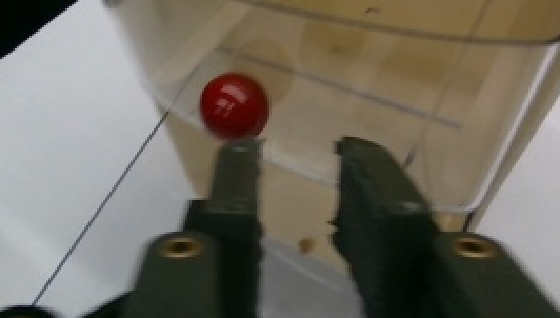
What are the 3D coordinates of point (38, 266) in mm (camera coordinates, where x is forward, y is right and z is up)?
(244, -131, -58)

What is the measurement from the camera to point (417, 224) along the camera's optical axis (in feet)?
0.245

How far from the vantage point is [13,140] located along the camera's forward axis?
0.301 metres

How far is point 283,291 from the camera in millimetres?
223

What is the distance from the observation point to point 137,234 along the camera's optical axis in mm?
249

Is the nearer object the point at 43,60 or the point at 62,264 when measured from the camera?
the point at 62,264

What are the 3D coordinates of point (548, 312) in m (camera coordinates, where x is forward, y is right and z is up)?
(0.058, 0.033, -0.019)

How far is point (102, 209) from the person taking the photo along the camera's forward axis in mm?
261

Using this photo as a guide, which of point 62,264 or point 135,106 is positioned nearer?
point 62,264

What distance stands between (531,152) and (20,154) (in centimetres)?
31.1

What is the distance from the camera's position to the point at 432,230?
0.075m

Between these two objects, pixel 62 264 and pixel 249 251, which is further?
pixel 62 264

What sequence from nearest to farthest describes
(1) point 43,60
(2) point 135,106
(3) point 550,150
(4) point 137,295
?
1. (4) point 137,295
2. (3) point 550,150
3. (2) point 135,106
4. (1) point 43,60

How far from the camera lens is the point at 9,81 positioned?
1.109 feet

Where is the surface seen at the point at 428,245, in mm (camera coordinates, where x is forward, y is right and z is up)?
(75, 24, -14)

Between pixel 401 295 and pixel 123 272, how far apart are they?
0.631 ft

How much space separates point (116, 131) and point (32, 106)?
7.6 centimetres

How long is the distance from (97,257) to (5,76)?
0.623 feet

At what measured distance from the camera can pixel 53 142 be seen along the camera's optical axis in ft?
0.970

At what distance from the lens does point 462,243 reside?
0.238 ft

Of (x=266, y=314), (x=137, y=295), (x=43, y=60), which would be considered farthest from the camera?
(x=43, y=60)

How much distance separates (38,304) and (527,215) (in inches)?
9.90
